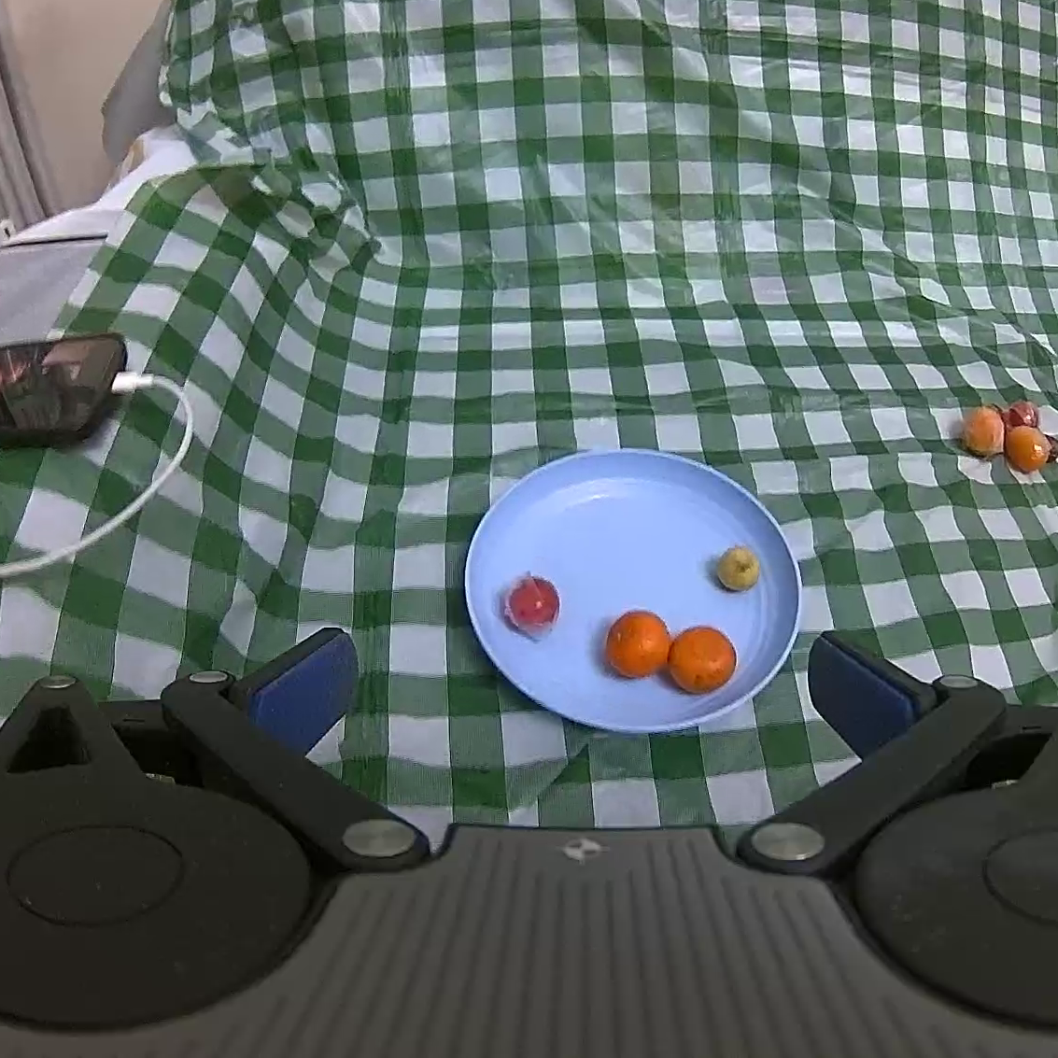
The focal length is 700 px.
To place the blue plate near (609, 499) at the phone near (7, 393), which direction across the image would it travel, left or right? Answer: left
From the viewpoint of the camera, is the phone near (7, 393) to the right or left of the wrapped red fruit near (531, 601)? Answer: left
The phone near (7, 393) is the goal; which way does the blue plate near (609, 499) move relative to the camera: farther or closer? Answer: closer
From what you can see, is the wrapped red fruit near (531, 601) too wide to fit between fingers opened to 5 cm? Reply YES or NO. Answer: NO
